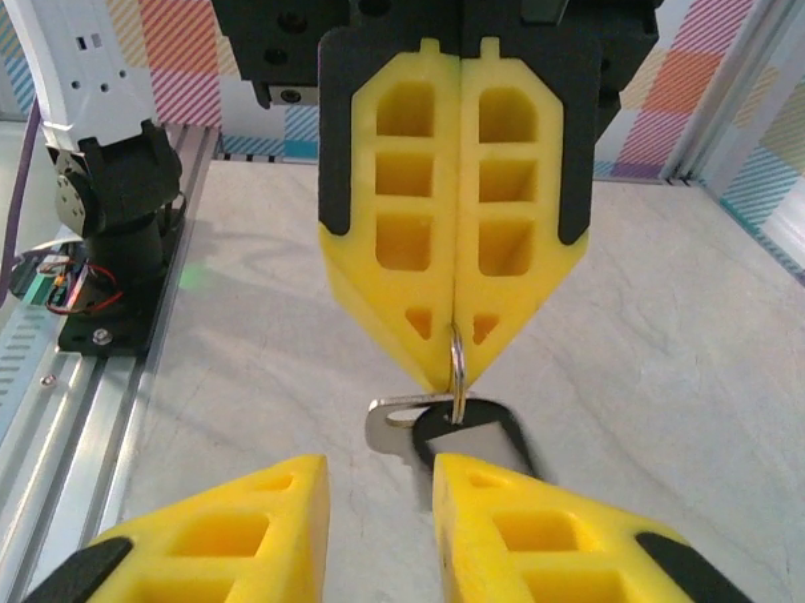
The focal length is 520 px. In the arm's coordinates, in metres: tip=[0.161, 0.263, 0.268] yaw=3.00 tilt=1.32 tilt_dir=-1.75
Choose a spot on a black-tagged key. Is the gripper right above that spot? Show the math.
Black-tagged key: at (475, 433)
Spot straight below the gripper: below the image
Offset right in the image ≈ 0.017 m
Offset up in the image ≈ 0.008 m
Image right, in the arm's axes = (cos(yaw), sin(yaw)) = (cos(3.00), sin(3.00)) = (-0.990, 0.141)
Image up, in the arm's axes = (-sin(yaw), cos(yaw)) = (-0.141, -0.990)
Move = offset right · image right + offset up · image up = 0.017 · (-0.990, 0.141) + 0.008 · (-0.141, -0.990) = (-0.018, -0.006) m
Goal = tip + move = (0.161, 0.263) + (-0.018, -0.006) = (0.143, 0.257) m
Distance to move = √((-0.018)² + (-0.006)²) = 0.019 m
Lined up (within 0.02 m)? 0.019 < 0.02, so yes
